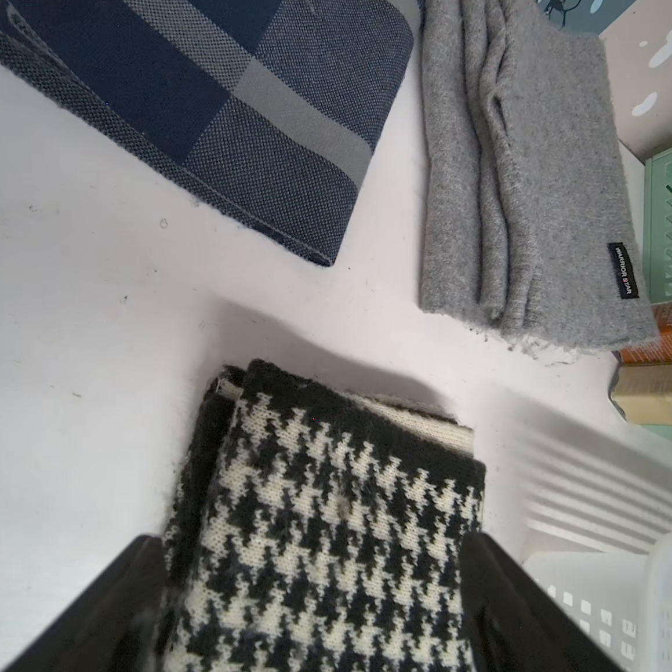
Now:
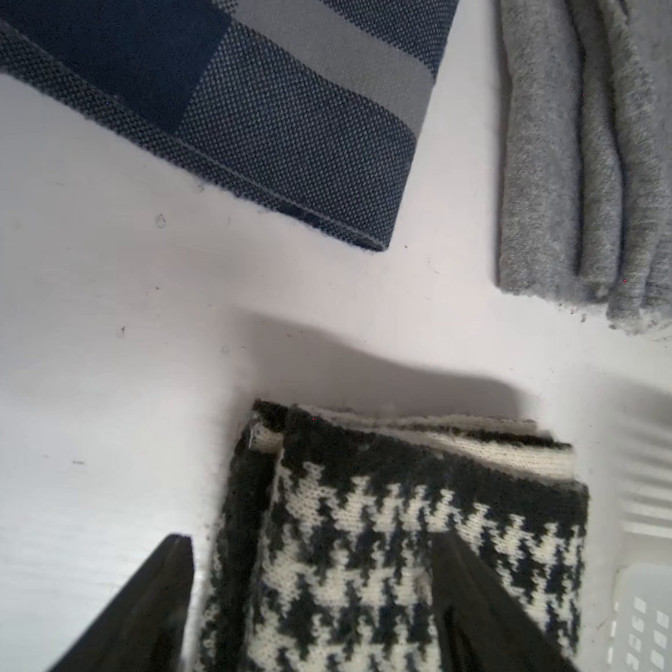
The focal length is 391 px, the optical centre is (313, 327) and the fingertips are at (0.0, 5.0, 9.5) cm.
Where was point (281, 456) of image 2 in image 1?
[240, 395]
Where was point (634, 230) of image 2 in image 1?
[515, 270]
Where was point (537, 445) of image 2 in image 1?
[441, 420]
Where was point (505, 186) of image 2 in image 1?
[425, 233]
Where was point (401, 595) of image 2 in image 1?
[326, 513]
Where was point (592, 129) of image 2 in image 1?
[486, 198]
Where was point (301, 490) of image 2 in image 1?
[254, 412]
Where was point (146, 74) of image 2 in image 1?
[167, 121]
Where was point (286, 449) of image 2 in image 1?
[244, 388]
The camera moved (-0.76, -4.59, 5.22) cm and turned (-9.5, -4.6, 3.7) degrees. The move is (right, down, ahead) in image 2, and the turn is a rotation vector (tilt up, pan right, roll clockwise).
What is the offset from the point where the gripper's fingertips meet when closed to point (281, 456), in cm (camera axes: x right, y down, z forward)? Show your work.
Same point in image 1: (240, 395)
Lens distortion: small
With the camera's turn undone = (240, 395) rotated by (9.5, 4.6, -3.7) degrees = (275, 333)
Shift in y = 333 - 456 = -123 px
Pixels from centre = 333 - 327 = 6 px
Depth = (focal length * move down - pixels from centre * move ahead) / shift = (391 * (-4.59) - 6 * 5.22) / (-123) = (-1794.69 - 31.32) / (-123) = -1826.01 / (-123) = 14.8 cm
Right of the camera ~ -1.2 cm
Down from the camera ~ 4.6 cm
From the fingertips = (right, down, depth) - fingertips = (-1.2, 4.6, 14.8) - (0.0, 5.0, 9.5) = (-1.2, -0.4, 5.3) cm
If I closed now, would that point be between the fingertips? no
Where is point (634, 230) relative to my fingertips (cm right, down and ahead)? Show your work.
Same point in image 1: (515, 270)
Lens distortion: small
With the camera's turn undone = (515, 270) rotated by (9.5, 4.6, -3.7) degrees = (560, 182)
Shift in x = 560 - 634 = -74 px
Pixels from centre = 560 - 313 = 247 px
Depth = (focal length * move right - pixels from centre * move ahead) / shift = (391 * (-0.76) - 247 * 5.22) / (-74) = (-297.16 - 1289.34) / (-74) = -1586.5 / (-74) = 21.4 cm
Right of the camera ~ 17.6 cm
Down from the camera ~ -5.0 cm
From the fingertips = (right, down, depth) - fingertips = (17.6, -5.0, 21.4) - (0.0, 5.0, 9.5) = (17.6, -10.0, 11.9) cm
If I closed now, would that point be between the fingertips? no
